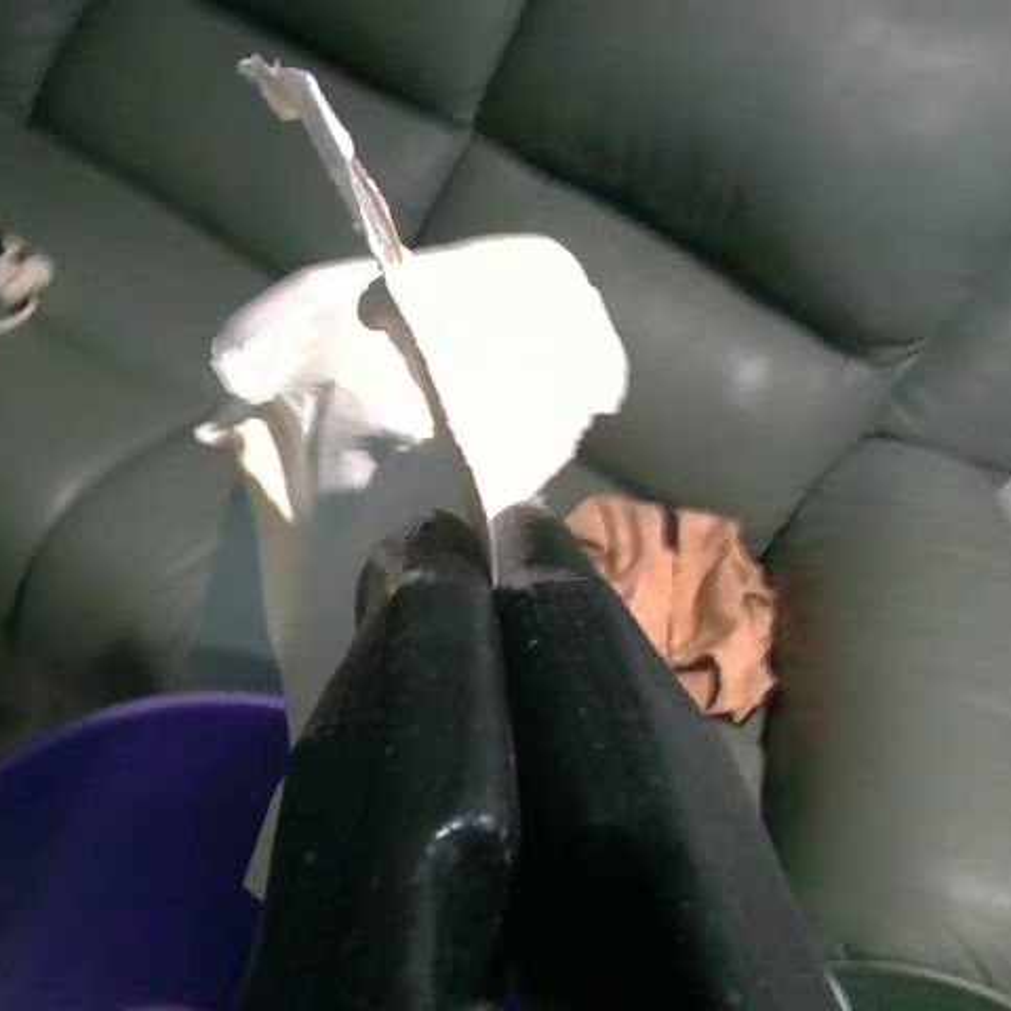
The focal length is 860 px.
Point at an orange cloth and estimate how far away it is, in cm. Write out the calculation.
Pixel: (681, 590)
Endpoints: (632, 498), (773, 690)
Apparent span = sqrt((773 - 632)^2 + (690 - 498)^2) = 238 px
True span ≈ 20.7 cm
Distance from the camera = focal length * true span / apparent span = 860 * 20.7 / 238 = 74.8 cm
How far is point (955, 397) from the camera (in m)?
0.849
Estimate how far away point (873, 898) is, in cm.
49.4
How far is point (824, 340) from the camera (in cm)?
85.9
